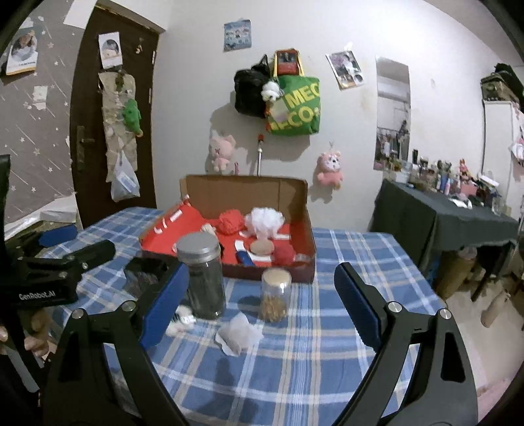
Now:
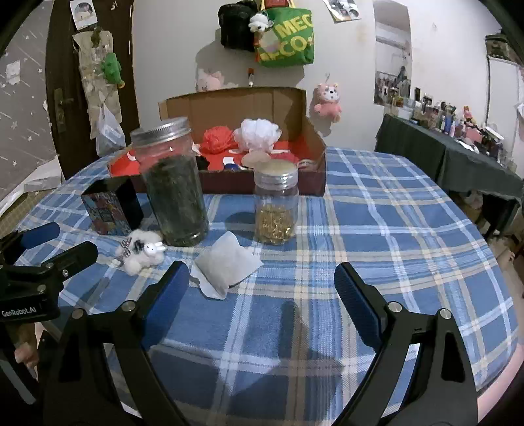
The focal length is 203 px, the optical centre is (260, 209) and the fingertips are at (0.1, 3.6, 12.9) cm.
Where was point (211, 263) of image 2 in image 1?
[230, 334]
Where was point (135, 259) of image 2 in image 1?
[173, 325]
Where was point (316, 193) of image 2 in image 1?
[306, 281]
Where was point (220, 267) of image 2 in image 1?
[235, 337]
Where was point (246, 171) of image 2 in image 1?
[255, 267]
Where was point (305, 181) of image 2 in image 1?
[298, 274]
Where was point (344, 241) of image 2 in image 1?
[321, 322]
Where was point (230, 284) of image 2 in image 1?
[242, 348]
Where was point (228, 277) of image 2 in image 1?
[241, 343]
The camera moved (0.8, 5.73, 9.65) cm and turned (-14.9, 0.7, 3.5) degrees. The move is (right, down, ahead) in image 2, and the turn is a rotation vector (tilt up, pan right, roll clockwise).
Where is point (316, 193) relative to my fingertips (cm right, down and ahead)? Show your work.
Match in image 1: (306, 281)
Lens distortion: too large to triangulate
Estimated depth ≈ 27.7 cm
Right of the camera ≈ 7.9 cm
Down from the camera ≈ -2.2 cm
Offset = (right, down, depth) − fingertips = (7.9, -2.2, 27.7) − (0.1, 3.6, 12.9) = (7.8, -5.8, 14.8) cm
Between the fingers? no
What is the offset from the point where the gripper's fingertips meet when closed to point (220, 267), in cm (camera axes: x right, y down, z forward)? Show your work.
Match in image 1: (235, 337)
Lens distortion: large, but it has little effect on this depth
Without the rotation = (235, 337) rotated by (14.9, -0.7, -3.5) degrees = (241, 274)
Parallax in x = 241 − 220 = 21 px
Pixels from centre = 241 − 260 = -19 px
Depth = (focal length × move right − pixels from centre × move ahead) ÷ parallax = (203 × 0.8 − (-19) × 9.65) ÷ 21 = (162.4 − (-183.35)) ÷ 21 = 345.75 ÷ 21 = 16.5 cm
Right of the camera ≈ -3.4 cm
Down from the camera ≈ 5.0 cm
Offset = (right, down, depth) − fingertips = (-3.4, 5.0, 16.5) − (0.1, 3.6, 12.9) = (-3.5, 1.4, 3.6) cm
Between the fingers? no
